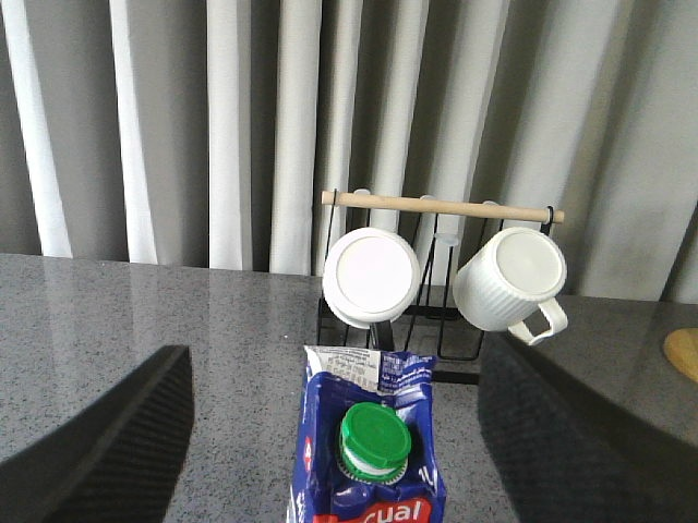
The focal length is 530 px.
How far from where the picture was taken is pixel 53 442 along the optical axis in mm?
75

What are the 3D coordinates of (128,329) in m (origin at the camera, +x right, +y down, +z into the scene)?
(-0.243, 0.101, 0.590)

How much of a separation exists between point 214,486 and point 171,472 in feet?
1.199

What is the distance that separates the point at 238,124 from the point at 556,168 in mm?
395

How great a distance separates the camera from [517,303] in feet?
1.598

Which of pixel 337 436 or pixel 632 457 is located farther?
pixel 337 436

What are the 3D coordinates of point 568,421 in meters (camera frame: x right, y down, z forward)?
(0.032, 0.027, 0.079)

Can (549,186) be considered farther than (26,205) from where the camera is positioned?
No

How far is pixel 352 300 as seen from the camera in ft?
1.550

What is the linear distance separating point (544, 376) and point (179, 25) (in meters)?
0.643

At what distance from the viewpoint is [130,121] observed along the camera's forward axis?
64.2cm

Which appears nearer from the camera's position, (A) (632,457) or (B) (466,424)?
(A) (632,457)

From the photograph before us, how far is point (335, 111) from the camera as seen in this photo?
635mm

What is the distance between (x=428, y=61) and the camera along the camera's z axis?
2.114 ft

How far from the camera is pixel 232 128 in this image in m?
0.647

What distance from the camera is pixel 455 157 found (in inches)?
26.20

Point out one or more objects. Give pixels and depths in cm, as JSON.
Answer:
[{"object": "milk", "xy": [371, 437], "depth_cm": 22.1}]

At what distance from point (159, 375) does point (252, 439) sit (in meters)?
0.405
